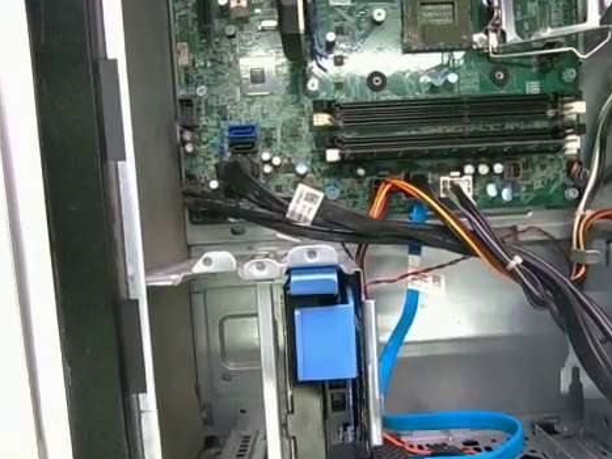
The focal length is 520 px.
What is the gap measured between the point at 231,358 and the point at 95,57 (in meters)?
0.219

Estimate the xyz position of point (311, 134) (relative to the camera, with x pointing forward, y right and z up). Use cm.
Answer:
(32.1, 0.4, 5.7)

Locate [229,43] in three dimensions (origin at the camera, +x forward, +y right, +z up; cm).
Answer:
(32.2, -4.5, 11.1)

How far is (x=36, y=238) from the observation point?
6.63 inches

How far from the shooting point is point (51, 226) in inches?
6.56

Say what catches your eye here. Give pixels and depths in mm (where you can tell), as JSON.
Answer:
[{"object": "motherboard", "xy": [440, 78], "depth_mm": 315}, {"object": "grey drive cage", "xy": [271, 400], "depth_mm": 185}, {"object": "disk", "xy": [321, 341], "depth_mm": 182}, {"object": "looped blue data cable", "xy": [465, 439]}]

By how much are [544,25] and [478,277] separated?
0.525ft

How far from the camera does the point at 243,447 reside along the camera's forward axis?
30.3 cm

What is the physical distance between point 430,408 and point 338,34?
247mm

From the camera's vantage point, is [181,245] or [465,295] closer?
[181,245]

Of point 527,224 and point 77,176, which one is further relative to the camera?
point 527,224

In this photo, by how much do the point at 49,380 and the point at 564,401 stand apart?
0.316 m

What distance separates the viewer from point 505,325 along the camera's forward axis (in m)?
0.339

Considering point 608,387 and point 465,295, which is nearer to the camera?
point 608,387

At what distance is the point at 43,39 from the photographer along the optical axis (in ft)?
0.545

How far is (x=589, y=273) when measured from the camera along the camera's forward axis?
0.978 ft

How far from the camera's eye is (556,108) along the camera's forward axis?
0.309 meters

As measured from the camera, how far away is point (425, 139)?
31.3 cm
